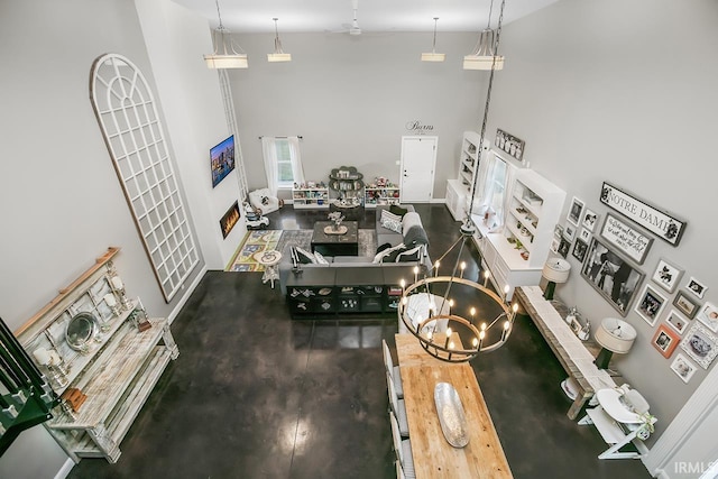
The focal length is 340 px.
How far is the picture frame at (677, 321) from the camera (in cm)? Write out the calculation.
Edge pixels: (668, 313), (686, 329)
Actual span ≈ 23.6 cm
Span in pixels = sqrt((686 - 668)^2 + (329 - 313)^2) = 24 px
Depth = focal length * actual span / span in pixels = 340 * 23.6 / 24 = 334.3 cm
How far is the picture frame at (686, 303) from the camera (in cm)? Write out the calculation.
Edge pixels: (674, 296), (697, 313)
Actual span ≈ 27.1 cm
Span in pixels = sqrt((697 - 674)^2 + (313 - 296)^2) = 29 px
Depth = focal length * actual span / span in pixels = 340 * 27.1 / 29 = 317.7 cm
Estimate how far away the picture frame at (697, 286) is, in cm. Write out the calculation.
Edge pixels: (687, 281), (704, 294)
Actual span ≈ 20.3 cm
Span in pixels = sqrt((704 - 687)^2 + (294 - 281)^2) = 21 px
Depth = focal length * actual span / span in pixels = 340 * 20.3 / 21 = 328.7 cm
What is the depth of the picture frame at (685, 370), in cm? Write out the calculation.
Edge pixels: (673, 360), (692, 377)
Actual span ≈ 25.8 cm
Span in pixels = sqrt((692 - 673)^2 + (377 - 360)^2) = 25 px
Depth = focal length * actual span / span in pixels = 340 * 25.8 / 25 = 350.9 cm
